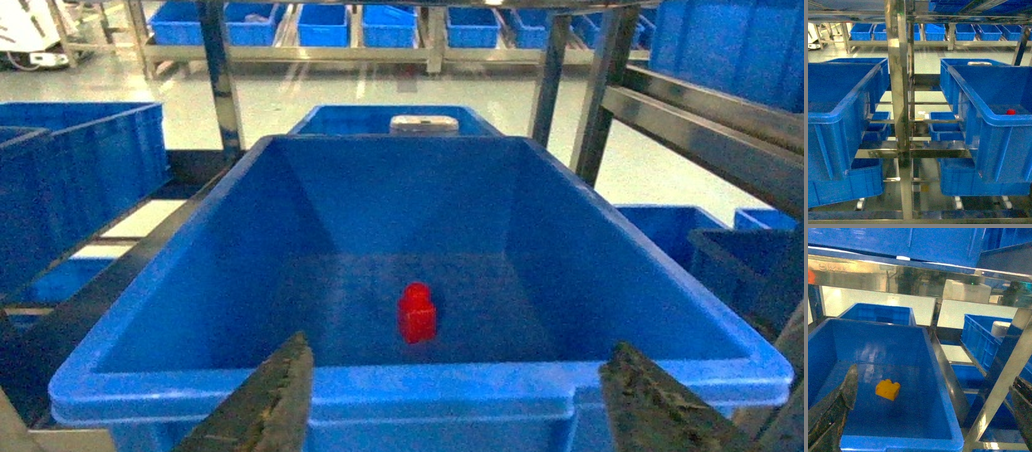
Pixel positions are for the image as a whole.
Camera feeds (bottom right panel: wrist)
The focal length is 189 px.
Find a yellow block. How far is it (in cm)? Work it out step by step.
Location: (888, 389)
Edges: (877, 384), (898, 393)
Apparent size = √((898 - 877)² + (393 - 384)²) = 23 px
Physical size ≈ 7.0 cm
Depth = focal length · physical size / apparent size = 189 · 7.0 / 23 = 57.5 cm
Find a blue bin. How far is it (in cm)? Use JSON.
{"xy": [902, 444], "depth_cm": 26.5}
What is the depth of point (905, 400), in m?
0.581
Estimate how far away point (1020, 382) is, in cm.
9.3
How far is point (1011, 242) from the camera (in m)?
0.509
